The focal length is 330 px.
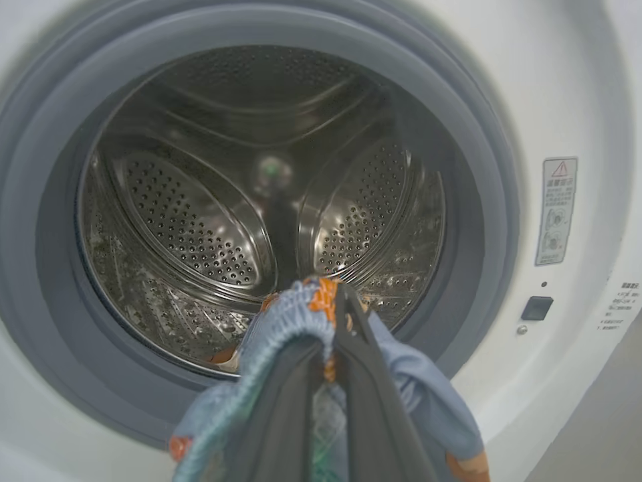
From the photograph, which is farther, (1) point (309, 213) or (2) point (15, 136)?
(1) point (309, 213)

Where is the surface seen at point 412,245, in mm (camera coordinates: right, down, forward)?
(157, 7, 558)

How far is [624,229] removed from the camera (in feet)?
0.680

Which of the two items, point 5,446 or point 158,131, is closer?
point 5,446

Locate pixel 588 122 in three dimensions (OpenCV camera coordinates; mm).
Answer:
(159, -71, 183)

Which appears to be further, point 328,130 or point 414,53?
point 328,130

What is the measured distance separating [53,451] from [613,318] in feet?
1.384

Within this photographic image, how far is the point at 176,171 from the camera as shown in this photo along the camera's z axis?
20.48 inches

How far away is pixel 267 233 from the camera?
0.579m

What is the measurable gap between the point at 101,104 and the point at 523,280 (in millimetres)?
278

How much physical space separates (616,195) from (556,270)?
2.59 inches

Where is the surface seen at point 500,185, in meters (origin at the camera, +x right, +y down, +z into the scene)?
(0.108, -0.034, 0.192)

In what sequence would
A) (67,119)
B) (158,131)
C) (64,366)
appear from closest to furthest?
(67,119) → (64,366) → (158,131)

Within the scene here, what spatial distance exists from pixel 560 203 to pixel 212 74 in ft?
1.386

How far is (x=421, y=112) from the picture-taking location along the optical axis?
17.3 cm

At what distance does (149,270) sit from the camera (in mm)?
553

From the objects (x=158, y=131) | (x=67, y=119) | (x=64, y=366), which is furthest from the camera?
(x=158, y=131)

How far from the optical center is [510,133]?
0.597 feet

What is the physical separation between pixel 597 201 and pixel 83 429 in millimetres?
378

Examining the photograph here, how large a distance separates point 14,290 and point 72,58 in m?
0.124

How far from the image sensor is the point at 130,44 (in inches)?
5.40

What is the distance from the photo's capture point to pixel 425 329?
11.82 inches

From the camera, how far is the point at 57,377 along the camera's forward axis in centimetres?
20.2
